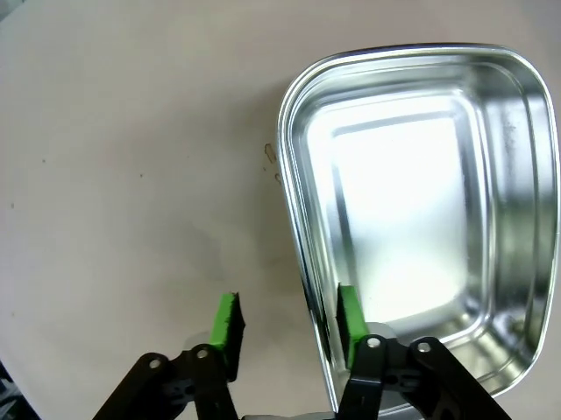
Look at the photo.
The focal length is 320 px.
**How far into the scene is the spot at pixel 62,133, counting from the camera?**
0.161 m

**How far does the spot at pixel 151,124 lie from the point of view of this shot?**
0.160 m

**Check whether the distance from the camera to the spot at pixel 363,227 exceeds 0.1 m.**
Yes

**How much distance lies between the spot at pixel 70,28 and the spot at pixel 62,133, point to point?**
0.070 m

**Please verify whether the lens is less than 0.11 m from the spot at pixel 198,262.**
No

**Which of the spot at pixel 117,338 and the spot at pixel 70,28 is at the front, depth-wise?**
The spot at pixel 70,28

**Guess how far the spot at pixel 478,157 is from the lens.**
0.159 m

